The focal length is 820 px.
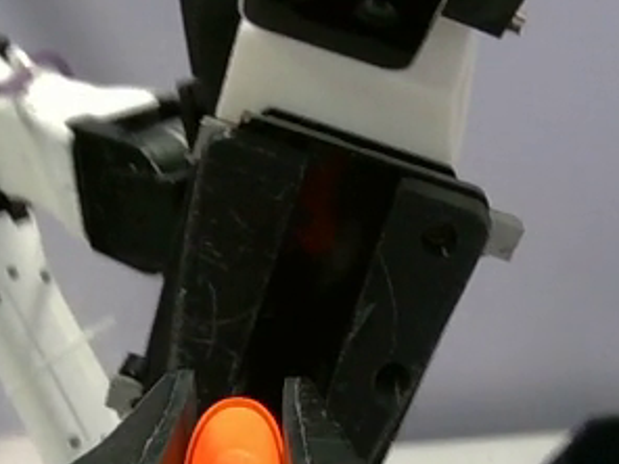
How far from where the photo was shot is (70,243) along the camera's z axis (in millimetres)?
753

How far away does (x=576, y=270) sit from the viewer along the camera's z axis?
30.67 inches

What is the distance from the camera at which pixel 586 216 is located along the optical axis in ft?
2.492

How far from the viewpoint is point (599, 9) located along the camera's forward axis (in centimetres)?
69.3

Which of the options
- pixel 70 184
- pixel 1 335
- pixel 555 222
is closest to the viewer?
pixel 70 184

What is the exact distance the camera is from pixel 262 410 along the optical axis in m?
0.124

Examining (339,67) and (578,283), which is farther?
(578,283)

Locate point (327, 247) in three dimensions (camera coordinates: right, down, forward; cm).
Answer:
(0.4, 0.4, 18.2)

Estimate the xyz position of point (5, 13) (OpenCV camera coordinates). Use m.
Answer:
(-0.250, -0.179, 0.673)

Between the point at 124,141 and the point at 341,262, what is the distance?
148 millimetres

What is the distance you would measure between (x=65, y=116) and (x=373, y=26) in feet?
0.643

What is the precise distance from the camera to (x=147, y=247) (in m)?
0.312

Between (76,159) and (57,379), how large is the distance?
21.1cm

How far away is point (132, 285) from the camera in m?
0.767

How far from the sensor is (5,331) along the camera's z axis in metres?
0.484

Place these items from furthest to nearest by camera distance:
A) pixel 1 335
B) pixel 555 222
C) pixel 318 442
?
pixel 555 222 > pixel 1 335 > pixel 318 442

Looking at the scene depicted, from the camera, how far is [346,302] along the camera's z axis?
7.21 inches

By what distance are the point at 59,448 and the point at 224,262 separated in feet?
1.185

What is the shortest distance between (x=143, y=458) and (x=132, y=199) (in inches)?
8.57

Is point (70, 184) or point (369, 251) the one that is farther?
point (70, 184)

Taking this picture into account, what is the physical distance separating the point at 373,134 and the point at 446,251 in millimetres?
30

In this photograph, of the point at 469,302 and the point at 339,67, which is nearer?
the point at 339,67

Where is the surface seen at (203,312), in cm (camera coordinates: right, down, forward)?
(-2.3, 1.8, 17.8)
